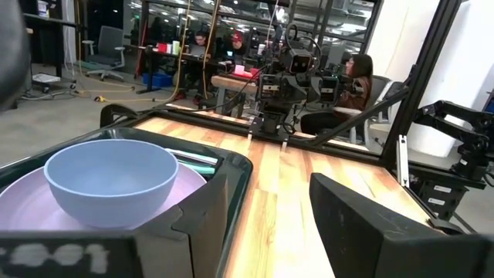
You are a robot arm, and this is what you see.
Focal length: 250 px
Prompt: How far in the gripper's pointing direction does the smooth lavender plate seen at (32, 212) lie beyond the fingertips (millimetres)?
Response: 156 millimetres or so.

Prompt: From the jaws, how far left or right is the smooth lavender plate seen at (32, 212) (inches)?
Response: It's 10.8 inches to the left.

